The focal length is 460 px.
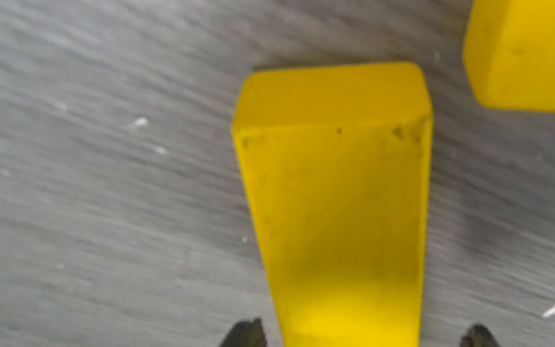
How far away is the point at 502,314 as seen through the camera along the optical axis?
0.385 ft

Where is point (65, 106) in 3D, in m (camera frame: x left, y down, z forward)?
(0.035, -0.012, 0.087)

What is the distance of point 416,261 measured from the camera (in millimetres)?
79

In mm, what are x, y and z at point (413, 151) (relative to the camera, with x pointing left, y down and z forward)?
(-20, -3, 64)

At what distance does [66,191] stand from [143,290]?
3.2 cm

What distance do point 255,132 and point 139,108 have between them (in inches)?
1.13

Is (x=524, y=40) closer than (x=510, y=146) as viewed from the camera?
Yes

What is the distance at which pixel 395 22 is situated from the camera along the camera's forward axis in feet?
0.22

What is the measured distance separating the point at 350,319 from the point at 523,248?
0.04m

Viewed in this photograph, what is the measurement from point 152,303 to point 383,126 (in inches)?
3.28

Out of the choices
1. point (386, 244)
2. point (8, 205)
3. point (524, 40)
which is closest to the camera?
point (524, 40)

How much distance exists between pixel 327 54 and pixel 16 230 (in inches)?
2.98

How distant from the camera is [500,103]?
59 mm

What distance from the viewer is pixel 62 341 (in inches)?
5.55

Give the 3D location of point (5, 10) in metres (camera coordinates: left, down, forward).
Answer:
(0.039, -0.023, 0.076)

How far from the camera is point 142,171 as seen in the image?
9.6 centimetres

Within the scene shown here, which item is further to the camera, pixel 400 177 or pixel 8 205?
pixel 8 205

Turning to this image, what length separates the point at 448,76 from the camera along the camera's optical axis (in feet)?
0.24

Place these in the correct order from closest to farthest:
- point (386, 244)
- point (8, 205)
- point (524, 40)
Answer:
1. point (524, 40)
2. point (386, 244)
3. point (8, 205)

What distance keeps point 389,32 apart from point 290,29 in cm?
1.6

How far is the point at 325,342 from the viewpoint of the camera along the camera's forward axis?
98 mm

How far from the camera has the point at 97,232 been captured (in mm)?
110

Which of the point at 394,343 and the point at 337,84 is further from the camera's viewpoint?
the point at 394,343
